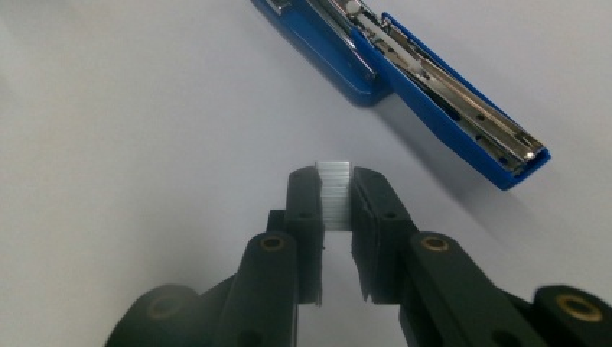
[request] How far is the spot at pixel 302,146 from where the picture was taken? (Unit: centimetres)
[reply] 18.1
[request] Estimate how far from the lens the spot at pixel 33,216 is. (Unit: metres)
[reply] 0.170
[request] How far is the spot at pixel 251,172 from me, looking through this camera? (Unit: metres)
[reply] 0.177
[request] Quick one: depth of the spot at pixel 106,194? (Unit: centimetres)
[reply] 17.5
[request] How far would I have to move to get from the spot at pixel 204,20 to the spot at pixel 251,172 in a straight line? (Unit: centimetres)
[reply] 12.5
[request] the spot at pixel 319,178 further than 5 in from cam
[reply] No.
